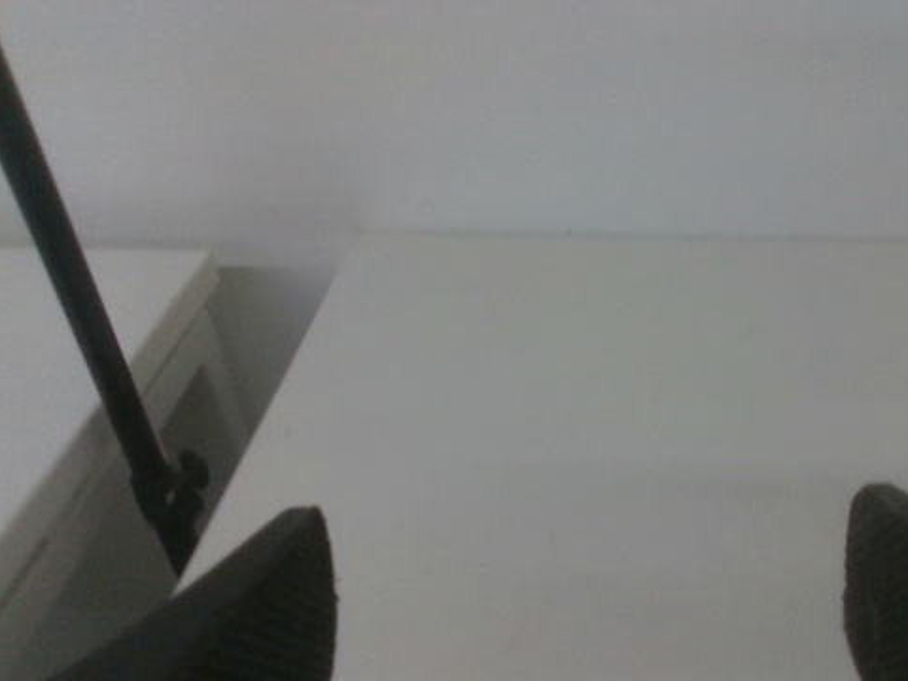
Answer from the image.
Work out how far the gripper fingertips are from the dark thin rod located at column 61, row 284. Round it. 43 cm
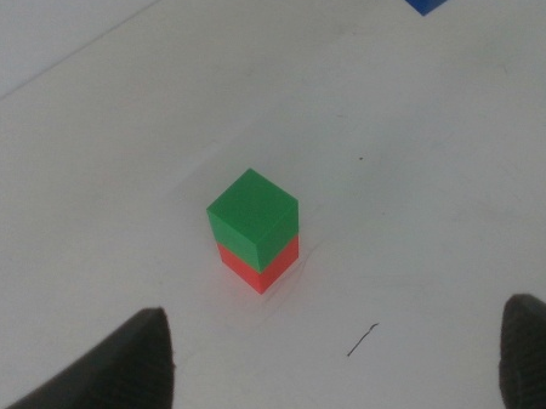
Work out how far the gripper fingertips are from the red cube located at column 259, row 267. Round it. 33 cm
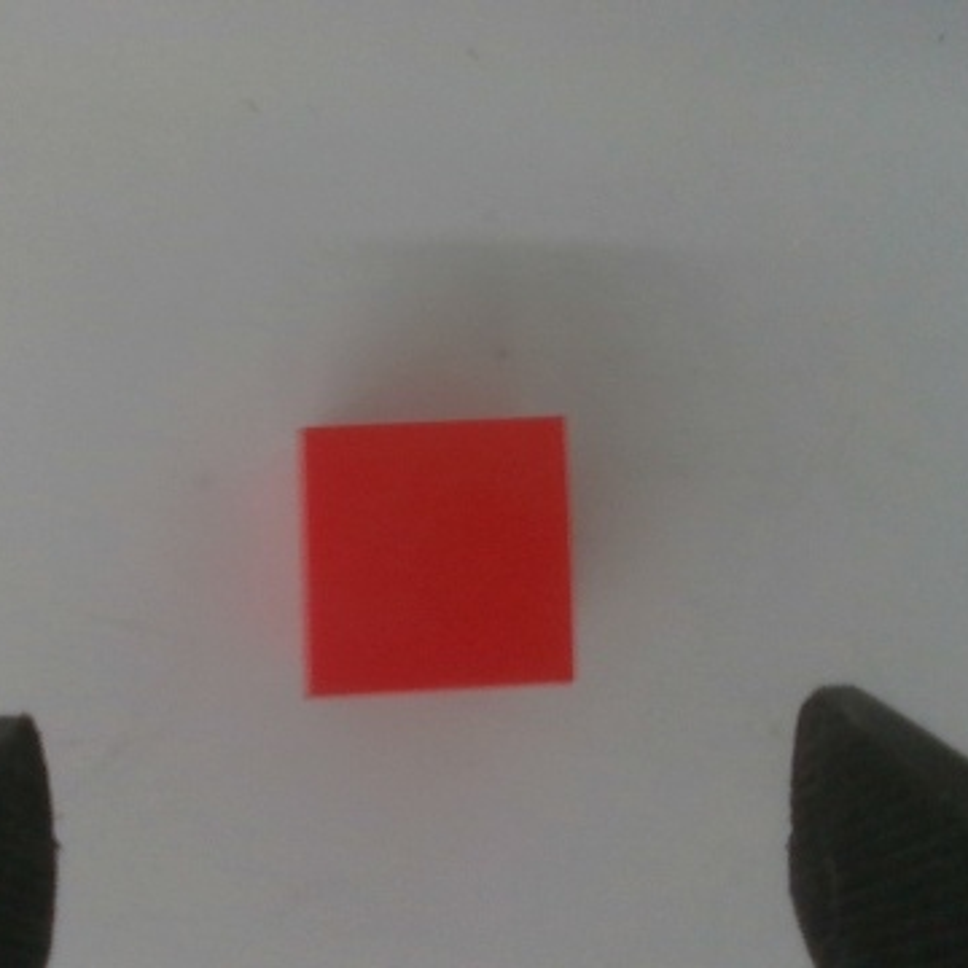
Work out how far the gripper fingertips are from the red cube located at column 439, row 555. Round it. 11 cm
